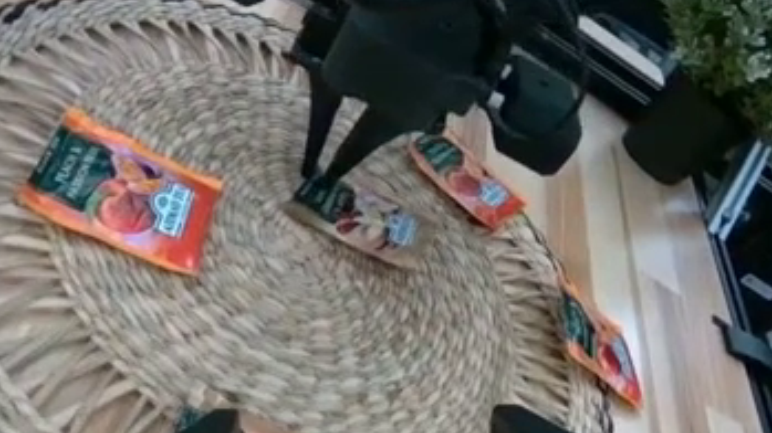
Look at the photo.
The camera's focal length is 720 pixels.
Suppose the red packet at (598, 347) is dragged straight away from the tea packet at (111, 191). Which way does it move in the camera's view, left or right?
Right
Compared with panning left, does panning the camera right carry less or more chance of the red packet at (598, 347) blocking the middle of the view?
More
